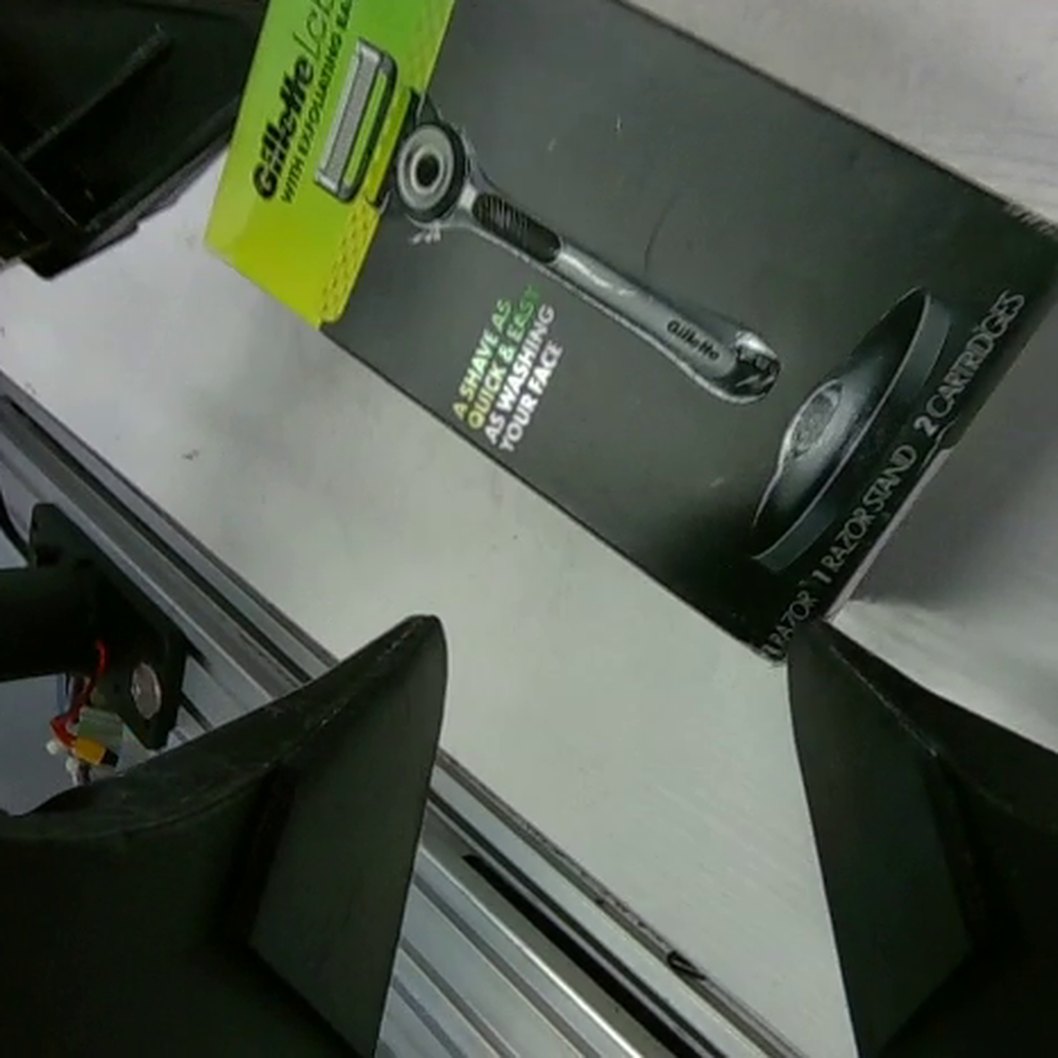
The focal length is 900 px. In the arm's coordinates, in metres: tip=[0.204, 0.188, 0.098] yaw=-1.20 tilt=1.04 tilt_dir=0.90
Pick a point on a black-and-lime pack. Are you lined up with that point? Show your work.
Black-and-lime pack: at (720, 318)
Going straight down, the gripper lands at: (710, 602)
Gap right in the picture ≈ 0.006 m
Gap up in the picture ≈ 0.054 m
Picture right, in the arm's axes = (cos(yaw), sin(yaw)) = (cos(-1.20), sin(-1.20)) = (0.362, -0.932)
Picture up, in the arm's axes = (-sin(yaw), cos(yaw)) = (0.932, 0.362)
Move = gap right · picture right + gap up · picture up = 0.006 · (0.362, -0.932) + 0.054 · (0.932, 0.362) = (0.053, 0.014) m
New position = tip + move = (0.204, 0.188) + (0.053, 0.014) = (0.257, 0.202) m
Length of the move = √(0.053² + 0.014²) = 0.055 m
Lined up (within 0.02 m)? 0.055 ≥ 0.02, so no
